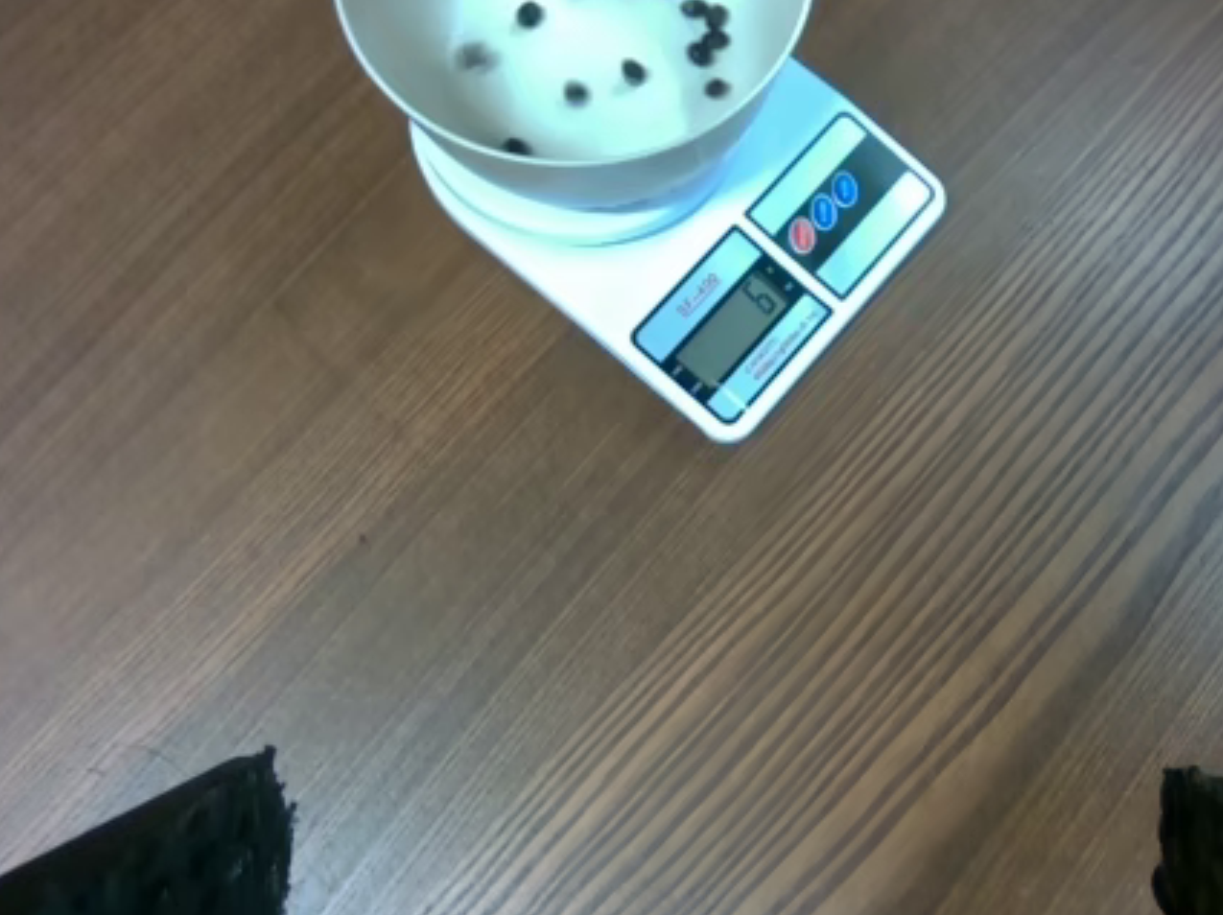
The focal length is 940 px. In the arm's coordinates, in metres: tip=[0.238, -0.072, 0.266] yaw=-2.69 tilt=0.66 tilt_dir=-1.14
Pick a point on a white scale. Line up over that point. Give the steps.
White scale: at (717, 280)
Where the gripper would land: (727, 713)
Gap right in the image ≈ -0.006 m
Gap up in the image ≈ 0.173 m
Image right, in the arm's axes = (cos(yaw), sin(yaw)) = (cos(-2.69), sin(-2.69)) = (-0.900, -0.436)
Image up, in the arm's axes = (-sin(yaw), cos(yaw)) = (0.436, -0.900)
Move = gap right × image right + gap up × image up = -0.006 × (-0.900, -0.436) + 0.173 × (0.436, -0.900) = (0.081, -0.153) m
Target = tip + move = (0.238, -0.072) + (0.081, -0.153) = (0.319, -0.225) m
Distance to move = √(0.081² + (-0.153)²) = 0.173 m
Lined up before the move (within 0.02 m)? 0.173 ≥ 0.02, so no
